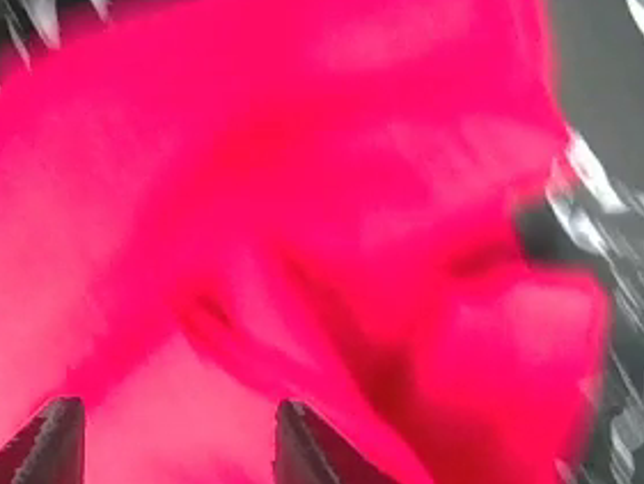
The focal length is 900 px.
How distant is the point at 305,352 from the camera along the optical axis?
0.777 ft

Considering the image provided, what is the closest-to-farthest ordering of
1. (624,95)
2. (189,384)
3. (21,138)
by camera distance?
(21,138) < (189,384) < (624,95)

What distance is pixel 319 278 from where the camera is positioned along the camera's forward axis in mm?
239

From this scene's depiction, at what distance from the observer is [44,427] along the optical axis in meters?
0.124

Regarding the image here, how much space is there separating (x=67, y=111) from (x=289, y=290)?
7.3cm

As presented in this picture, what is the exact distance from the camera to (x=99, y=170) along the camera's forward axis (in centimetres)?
22.4

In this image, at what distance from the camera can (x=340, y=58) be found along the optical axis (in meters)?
0.228

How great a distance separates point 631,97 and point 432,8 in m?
0.075

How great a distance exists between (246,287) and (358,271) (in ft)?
0.098

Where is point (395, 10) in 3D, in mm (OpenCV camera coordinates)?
(17, -56, 228)

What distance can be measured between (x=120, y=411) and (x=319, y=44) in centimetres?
11.3

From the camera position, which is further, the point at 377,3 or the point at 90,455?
the point at 90,455

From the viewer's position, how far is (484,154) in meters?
0.228

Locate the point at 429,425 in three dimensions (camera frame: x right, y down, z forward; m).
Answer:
(0.030, 0.053, 0.262)

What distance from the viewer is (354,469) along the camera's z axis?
11.1 centimetres

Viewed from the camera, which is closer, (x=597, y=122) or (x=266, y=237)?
(x=266, y=237)

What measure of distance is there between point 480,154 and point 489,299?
4.6 centimetres

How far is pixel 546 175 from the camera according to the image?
23.2 cm

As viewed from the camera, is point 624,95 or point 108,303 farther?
point 624,95

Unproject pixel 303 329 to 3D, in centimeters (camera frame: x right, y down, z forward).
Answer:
(-0.5, 2.3, 23.7)

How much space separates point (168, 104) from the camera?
22.5cm

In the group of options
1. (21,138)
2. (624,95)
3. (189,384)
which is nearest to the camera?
(21,138)
